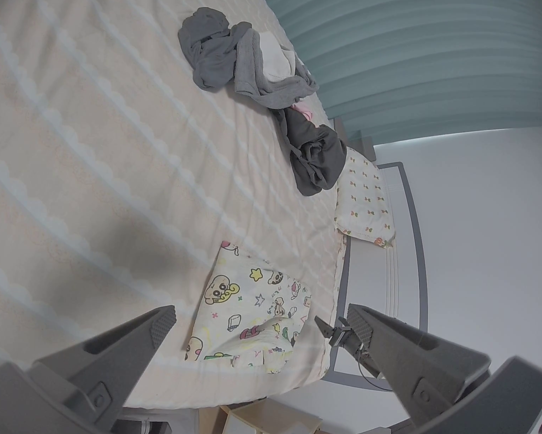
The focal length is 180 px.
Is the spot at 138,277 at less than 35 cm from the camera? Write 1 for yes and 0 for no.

1

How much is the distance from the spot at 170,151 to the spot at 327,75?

Roughly 138.8 cm

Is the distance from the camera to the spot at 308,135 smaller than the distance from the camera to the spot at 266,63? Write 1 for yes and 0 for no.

0

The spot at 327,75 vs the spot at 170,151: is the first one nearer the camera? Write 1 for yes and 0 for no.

0

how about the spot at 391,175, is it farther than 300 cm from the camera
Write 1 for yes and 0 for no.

0

